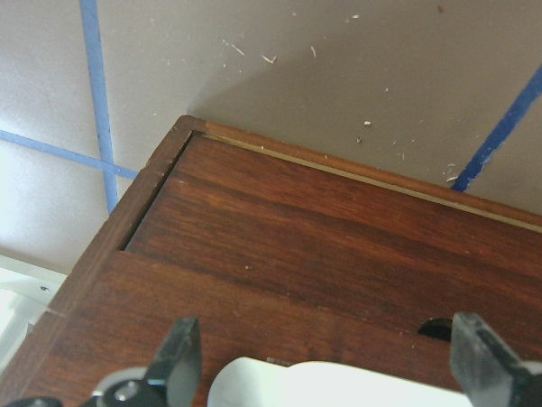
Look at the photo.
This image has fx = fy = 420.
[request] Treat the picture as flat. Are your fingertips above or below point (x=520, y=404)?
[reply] above
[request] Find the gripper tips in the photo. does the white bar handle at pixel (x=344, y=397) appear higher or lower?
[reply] lower
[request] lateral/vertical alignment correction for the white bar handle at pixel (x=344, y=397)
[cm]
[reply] 0.9 to the right, 4.2 down
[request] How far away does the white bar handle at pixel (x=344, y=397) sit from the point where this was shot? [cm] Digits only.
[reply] 17.9
